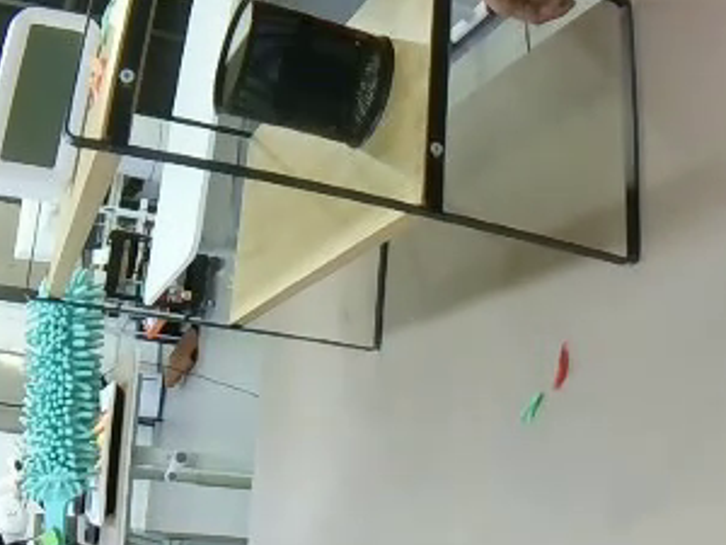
camera proximity the point at x=703, y=221 vs the point at x=274, y=521 = point at x=703, y=221
the point at x=291, y=245 depth estimate (cm) = 70
depth to the point at x=695, y=73 (cm) = 53
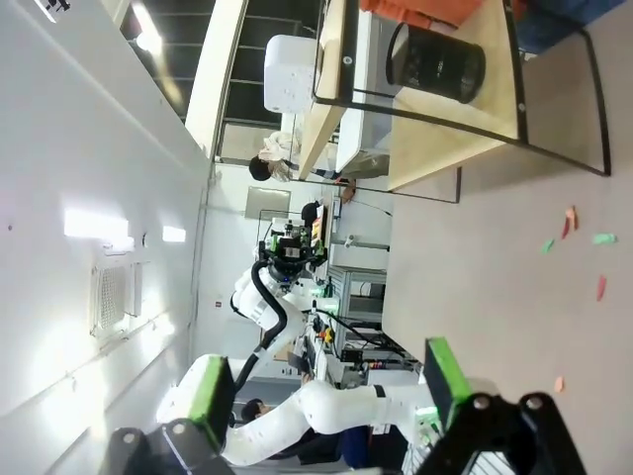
camera proximity the point at x=180, y=16 vs the point at x=167, y=460 = point at x=167, y=460
the point at x=105, y=228 depth estimate (cm) = 260
depth to the point at x=170, y=343 (cm) = 438
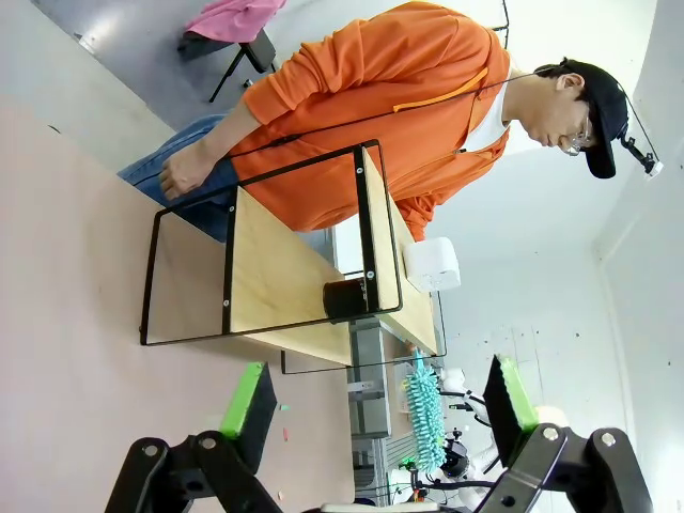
camera proximity the point at x=478, y=276 vs the point at x=406, y=313 = point at x=406, y=313
the point at x=39, y=279 depth estimate (cm) = 35
depth to the point at x=545, y=448 (cm) = 9
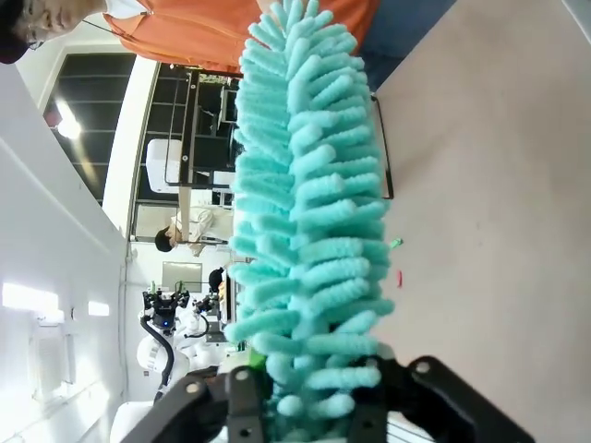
camera proximity the point at x=145, y=225 vs the point at x=302, y=306 = point at x=302, y=306
the point at x=544, y=413 depth estimate (cm) = 23
depth to the point at x=279, y=251 (cm) = 12
